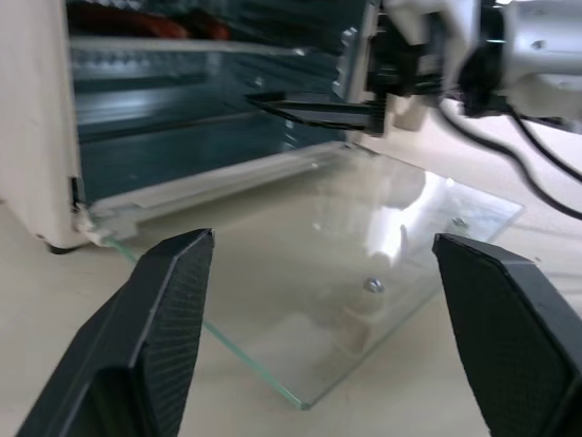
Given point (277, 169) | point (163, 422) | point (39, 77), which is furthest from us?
point (277, 169)

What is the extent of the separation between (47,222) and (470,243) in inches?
8.56

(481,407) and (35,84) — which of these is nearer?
(481,407)

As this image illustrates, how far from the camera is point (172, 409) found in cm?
7.0

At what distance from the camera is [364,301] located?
25.2cm

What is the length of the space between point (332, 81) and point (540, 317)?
1.076 ft

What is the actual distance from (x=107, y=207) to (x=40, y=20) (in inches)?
3.52

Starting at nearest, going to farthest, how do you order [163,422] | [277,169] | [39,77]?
[163,422]
[39,77]
[277,169]

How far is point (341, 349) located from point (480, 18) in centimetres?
18.8

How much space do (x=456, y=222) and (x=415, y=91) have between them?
149mm

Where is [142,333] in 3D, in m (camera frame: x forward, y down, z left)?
(0.062, 0.017, 0.022)

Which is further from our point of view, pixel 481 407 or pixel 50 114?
pixel 50 114

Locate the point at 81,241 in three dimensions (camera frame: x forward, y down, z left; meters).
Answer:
(0.232, 0.013, 0.117)

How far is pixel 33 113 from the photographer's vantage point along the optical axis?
196mm

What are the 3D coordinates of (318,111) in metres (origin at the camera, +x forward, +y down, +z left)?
(0.281, -0.072, -0.019)

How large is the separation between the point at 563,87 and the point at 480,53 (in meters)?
0.048

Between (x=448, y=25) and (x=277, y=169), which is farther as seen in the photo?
(x=277, y=169)

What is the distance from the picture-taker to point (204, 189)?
251 mm

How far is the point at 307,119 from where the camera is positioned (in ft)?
0.949

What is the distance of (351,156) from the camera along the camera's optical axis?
426mm

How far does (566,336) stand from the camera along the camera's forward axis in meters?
0.060

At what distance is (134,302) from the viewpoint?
6.7 cm

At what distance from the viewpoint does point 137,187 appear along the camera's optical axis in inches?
10.85
